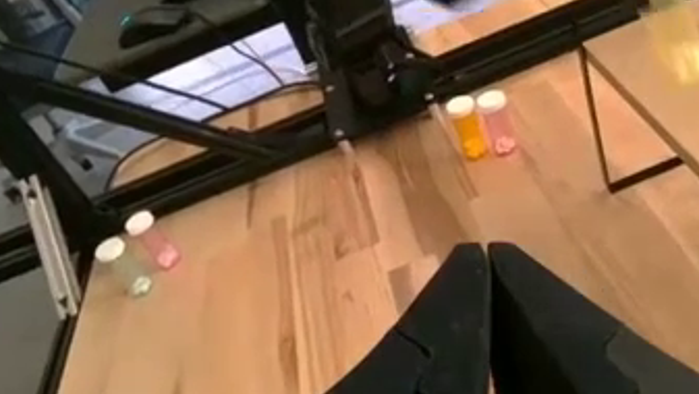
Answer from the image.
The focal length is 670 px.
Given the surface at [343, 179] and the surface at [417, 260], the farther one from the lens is the surface at [343, 179].
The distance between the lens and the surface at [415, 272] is 57.2 cm.
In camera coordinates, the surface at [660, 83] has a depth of 39.9 cm.
